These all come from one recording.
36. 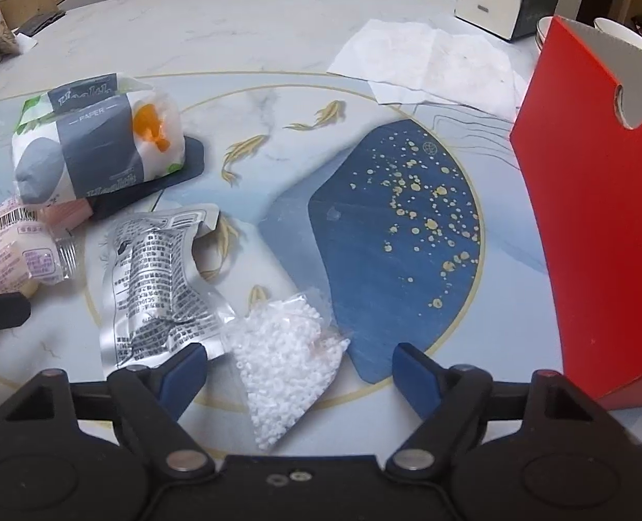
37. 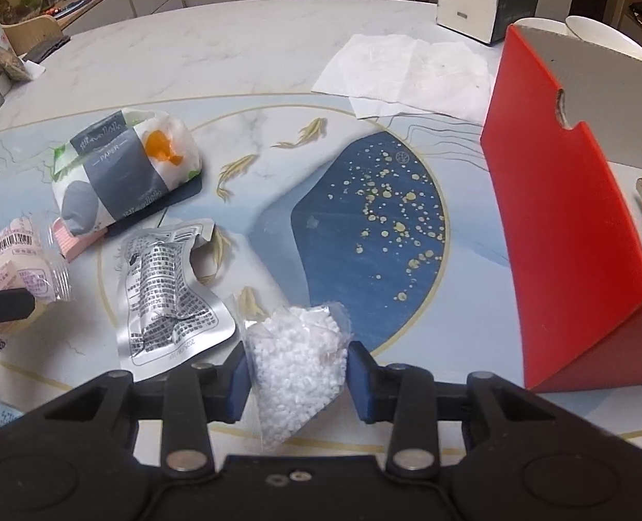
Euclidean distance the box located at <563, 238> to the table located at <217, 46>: 0.432 m
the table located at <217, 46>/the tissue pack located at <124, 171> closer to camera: the tissue pack
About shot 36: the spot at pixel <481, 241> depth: 0.207 m
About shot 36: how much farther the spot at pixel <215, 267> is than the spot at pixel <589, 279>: 0.042 m
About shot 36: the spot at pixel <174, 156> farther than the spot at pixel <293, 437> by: 0.073 m
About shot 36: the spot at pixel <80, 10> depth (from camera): 0.477 m
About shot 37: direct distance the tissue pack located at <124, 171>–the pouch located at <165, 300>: 0.097 m
